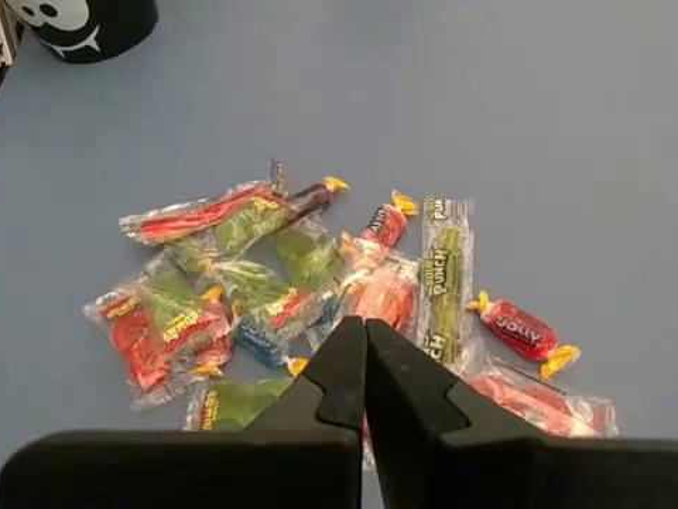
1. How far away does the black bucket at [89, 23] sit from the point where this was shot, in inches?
14.7 inches.
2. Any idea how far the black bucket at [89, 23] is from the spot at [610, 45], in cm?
41.0 centimetres.
